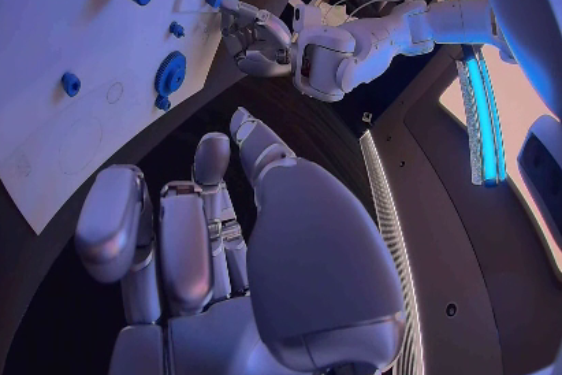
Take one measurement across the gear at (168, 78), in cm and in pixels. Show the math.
Actual span ≈ 5.8 cm
Endpoints: (161, 94), (181, 54)
Span in the image = √((181 − 161)² + (94 − 54)²) = 45 px
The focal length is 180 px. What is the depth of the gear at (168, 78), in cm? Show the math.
Distance = focal length × actual span / span in the image = 180 × 5.8 / 45 = 23.2 cm
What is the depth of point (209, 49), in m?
0.324
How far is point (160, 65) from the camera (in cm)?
21.8
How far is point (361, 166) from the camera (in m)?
2.322
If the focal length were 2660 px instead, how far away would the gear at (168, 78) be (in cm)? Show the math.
Distance = focal length × actual span / span in the image = 2660 × 5.8 / 45 = 342.8 cm
